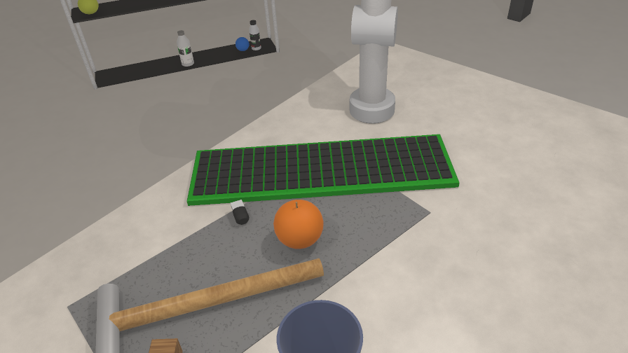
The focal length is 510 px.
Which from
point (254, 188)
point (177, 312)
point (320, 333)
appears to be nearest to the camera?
point (320, 333)

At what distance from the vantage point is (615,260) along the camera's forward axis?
69.5 cm

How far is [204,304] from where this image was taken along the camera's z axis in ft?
2.138

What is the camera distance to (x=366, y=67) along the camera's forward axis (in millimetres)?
907

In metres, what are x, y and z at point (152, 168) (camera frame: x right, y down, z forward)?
(-0.588, -0.029, 1.856)

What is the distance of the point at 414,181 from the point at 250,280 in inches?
12.35

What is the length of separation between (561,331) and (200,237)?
0.501 m

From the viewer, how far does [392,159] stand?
855 mm

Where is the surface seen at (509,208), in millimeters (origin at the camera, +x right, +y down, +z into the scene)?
(299, 49, 780)

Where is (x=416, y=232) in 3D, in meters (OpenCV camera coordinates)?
(0.151, 0.082, 0.752)

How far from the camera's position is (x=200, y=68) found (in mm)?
2406

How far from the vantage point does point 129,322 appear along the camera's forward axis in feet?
2.077

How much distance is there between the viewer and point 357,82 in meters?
1.080

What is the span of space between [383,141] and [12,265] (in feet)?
4.120

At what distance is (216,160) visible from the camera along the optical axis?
87.6 centimetres

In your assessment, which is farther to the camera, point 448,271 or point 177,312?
point 448,271

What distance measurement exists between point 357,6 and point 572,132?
444 millimetres

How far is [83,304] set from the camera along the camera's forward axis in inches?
26.80

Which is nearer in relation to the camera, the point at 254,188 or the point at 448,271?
the point at 448,271

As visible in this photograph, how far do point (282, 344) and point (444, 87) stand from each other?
70.3 centimetres

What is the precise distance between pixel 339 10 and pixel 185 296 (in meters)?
2.443

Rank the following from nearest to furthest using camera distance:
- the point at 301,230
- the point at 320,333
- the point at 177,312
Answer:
the point at 320,333 → the point at 177,312 → the point at 301,230
